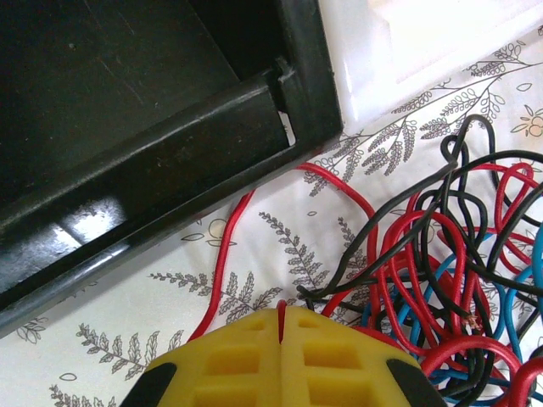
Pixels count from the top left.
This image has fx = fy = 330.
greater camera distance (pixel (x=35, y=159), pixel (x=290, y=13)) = pixel (x=35, y=159)
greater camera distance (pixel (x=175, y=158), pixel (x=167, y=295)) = pixel (x=167, y=295)
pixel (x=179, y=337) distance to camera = 0.110 meters
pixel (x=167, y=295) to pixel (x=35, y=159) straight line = 0.069 meters
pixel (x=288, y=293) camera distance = 0.114 meters
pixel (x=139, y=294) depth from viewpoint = 0.112 meters
